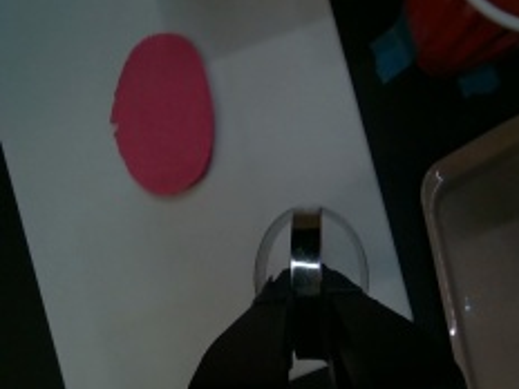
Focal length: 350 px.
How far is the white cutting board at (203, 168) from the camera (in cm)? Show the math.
True size ≈ 27.3 cm
Edge pixels: (22, 216), (360, 128)
Apparent size = √((360 − 22)² + (216 − 128)²) = 349 px
Depth = focal length × true size / apparent size = 350 × 27.3 / 349 = 27.4 cm
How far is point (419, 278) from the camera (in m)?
0.25
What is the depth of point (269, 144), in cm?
25.8
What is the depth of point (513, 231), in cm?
24.8
